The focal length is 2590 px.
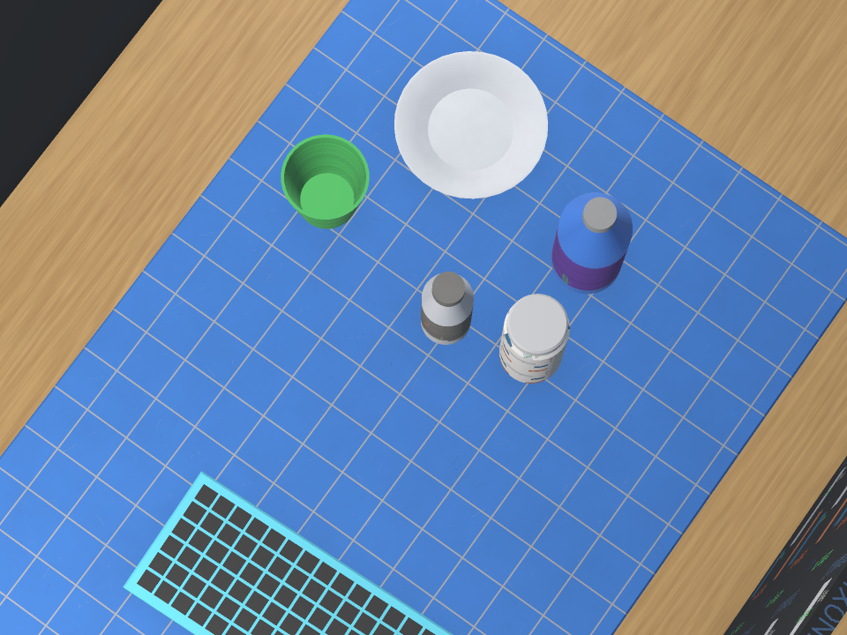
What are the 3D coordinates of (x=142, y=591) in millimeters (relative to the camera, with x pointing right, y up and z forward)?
(-260, -254, 2400)

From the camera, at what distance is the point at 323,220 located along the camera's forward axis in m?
2.422

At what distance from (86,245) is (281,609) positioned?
913mm

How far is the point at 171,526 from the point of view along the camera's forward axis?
7.918 ft

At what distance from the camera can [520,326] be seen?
92.03 inches

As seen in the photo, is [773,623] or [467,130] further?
[467,130]

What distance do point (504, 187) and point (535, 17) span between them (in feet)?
2.676

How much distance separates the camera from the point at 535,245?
2.492 metres

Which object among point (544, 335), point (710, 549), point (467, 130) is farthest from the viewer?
point (710, 549)

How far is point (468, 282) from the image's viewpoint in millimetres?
2483

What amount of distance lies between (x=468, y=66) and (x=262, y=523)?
488 mm

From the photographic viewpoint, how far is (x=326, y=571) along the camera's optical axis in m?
2.403

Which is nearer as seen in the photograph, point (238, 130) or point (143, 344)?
point (143, 344)

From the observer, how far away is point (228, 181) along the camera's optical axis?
2.503 metres

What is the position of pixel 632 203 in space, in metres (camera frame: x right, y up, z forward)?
(0.202, 0.110, 2.502)

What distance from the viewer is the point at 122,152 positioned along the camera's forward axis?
321.1 cm

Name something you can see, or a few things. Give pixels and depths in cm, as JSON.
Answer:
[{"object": "cup", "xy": [325, 180], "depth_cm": 250.0}, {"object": "plate", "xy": [471, 124], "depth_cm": 251.4}]

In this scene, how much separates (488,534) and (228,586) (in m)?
0.248
